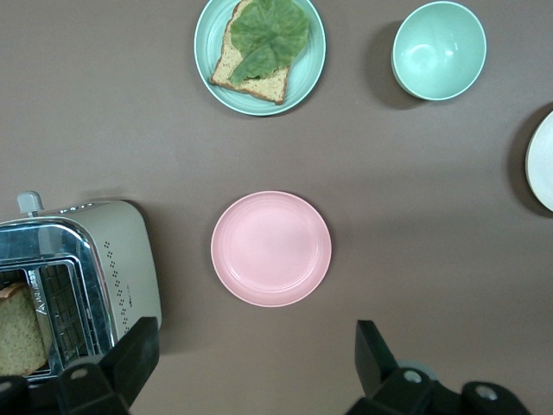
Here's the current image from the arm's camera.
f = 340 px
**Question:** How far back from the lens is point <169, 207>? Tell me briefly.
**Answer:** Looks like 562 millimeters.

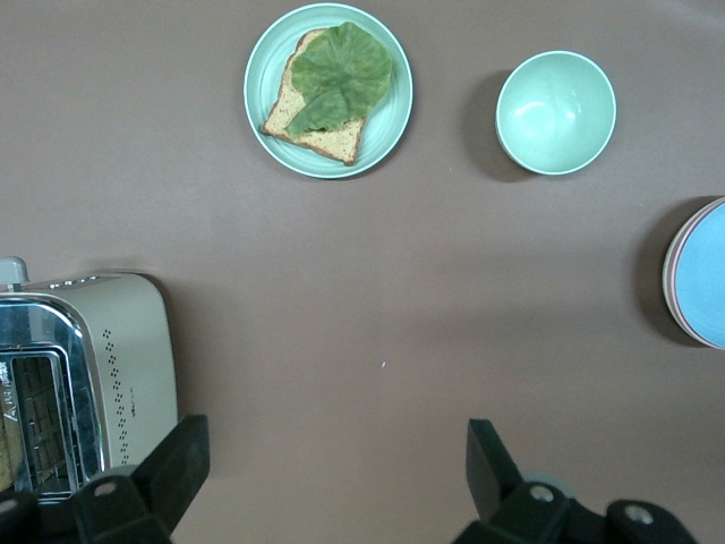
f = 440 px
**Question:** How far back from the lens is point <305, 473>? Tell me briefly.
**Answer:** Looks like 596 millimeters.

